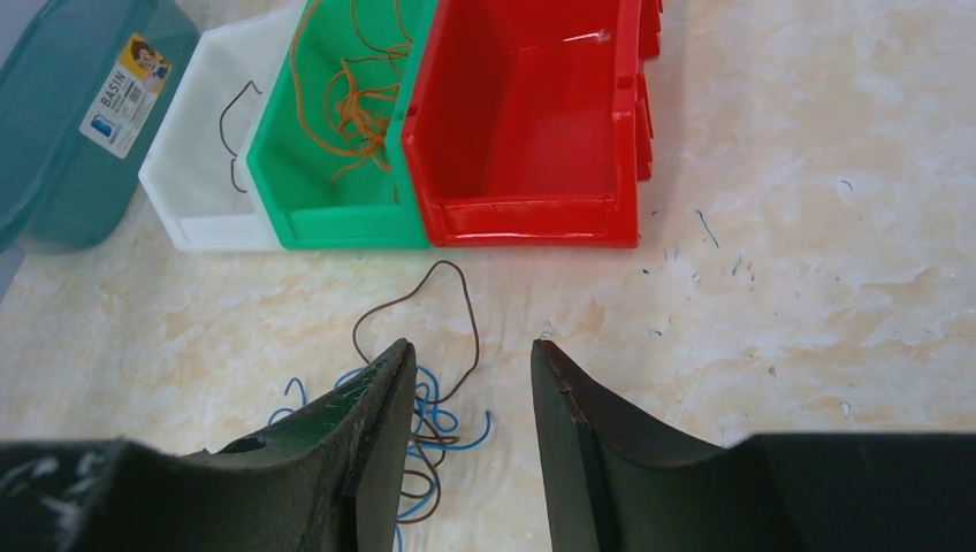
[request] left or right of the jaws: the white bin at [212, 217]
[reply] Left.
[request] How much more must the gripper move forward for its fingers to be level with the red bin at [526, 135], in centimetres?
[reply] 20.7 centimetres.
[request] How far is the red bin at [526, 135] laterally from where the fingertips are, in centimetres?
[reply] 3.0 centimetres to the right.
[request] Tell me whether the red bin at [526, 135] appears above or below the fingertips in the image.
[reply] Above.
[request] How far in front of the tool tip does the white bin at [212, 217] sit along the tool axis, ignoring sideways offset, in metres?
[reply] 0.196 metres.
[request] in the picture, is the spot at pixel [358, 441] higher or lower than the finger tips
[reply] Lower.
